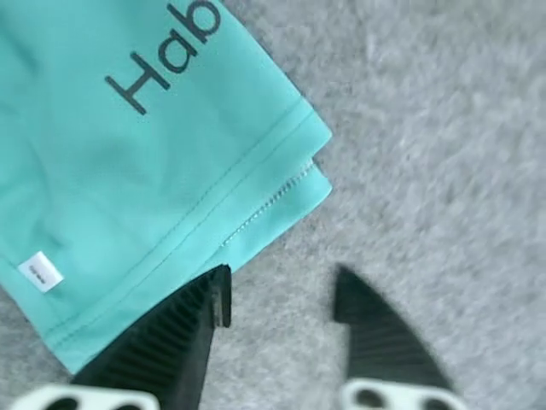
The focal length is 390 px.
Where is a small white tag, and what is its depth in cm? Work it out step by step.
Pixel: (39, 272)
Endpoints: (28, 258), (53, 286)
Size in pixels = √((53 - 28)² + (286 - 258)²) = 38 px
Physical size ≈ 1.6 cm
Distance from the camera = focal length · physical size / size in pixels = 390 · 1.6 / 38 = 16.4 cm
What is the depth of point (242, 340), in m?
0.179
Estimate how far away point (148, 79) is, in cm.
15.4
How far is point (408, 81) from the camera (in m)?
0.161
